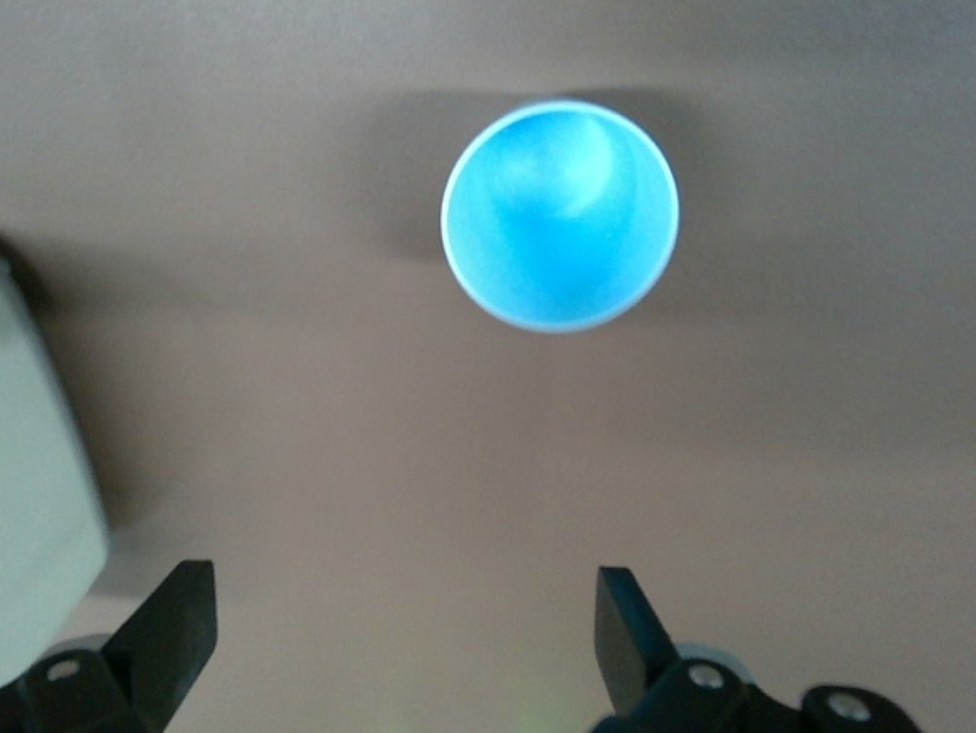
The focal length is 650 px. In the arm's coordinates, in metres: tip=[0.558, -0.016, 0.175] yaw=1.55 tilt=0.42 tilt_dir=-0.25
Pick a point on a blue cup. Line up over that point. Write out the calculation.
Blue cup: at (563, 199)
Spot straight below the gripper: (461, 309)
Error right in the image ~ 0.046 m
Error up in the image ~ 0.056 m
Image right, in the arm's axes = (cos(yaw), sin(yaw)) = (cos(1.55), sin(1.55)) = (0.021, 1.000)
Image up, in the arm's axes = (-sin(yaw), cos(yaw)) = (-1.000, 0.021)
Move = error right * image right + error up * image up = 0.046 * (0.021, 1.000) + 0.056 * (-1.000, 0.021) = (-0.055, 0.047) m
New position = tip + move = (0.558, -0.016) + (-0.055, 0.047) = (0.503, 0.031) m
Length of the move = sqrt((-0.055)**2 + 0.047**2) = 0.072 m
Lined up already (within 0.02 m)? 0.072 >= 0.02, so no
